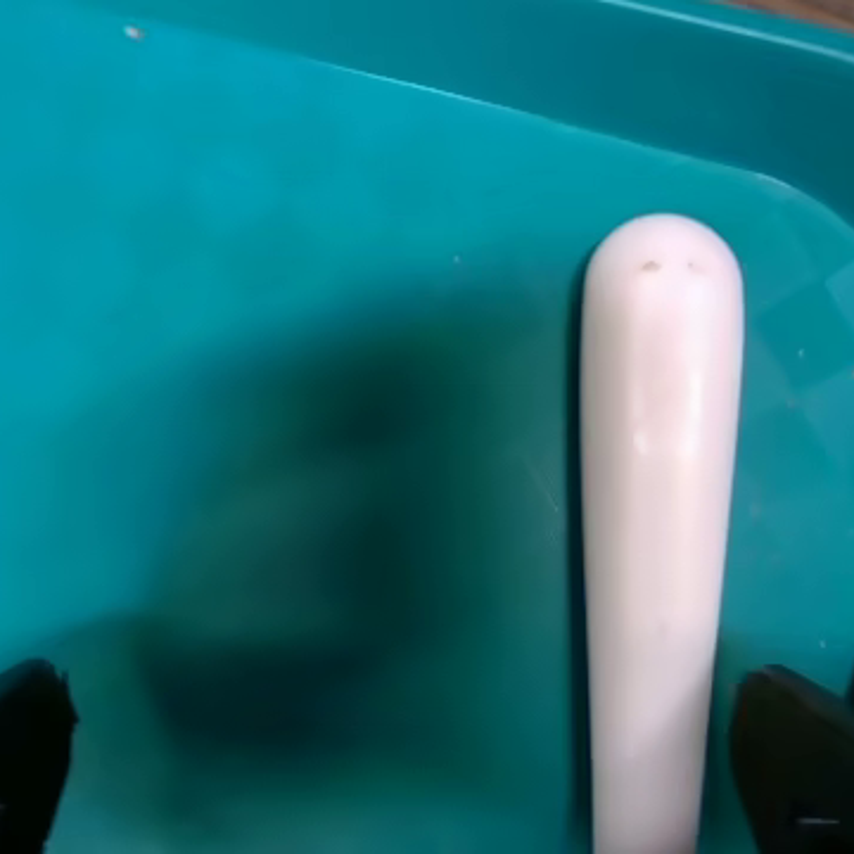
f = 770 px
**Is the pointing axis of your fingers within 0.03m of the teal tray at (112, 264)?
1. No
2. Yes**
1.

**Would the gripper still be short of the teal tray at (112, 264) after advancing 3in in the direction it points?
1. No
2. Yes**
1.

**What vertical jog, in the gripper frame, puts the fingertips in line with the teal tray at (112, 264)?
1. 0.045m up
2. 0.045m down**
1.

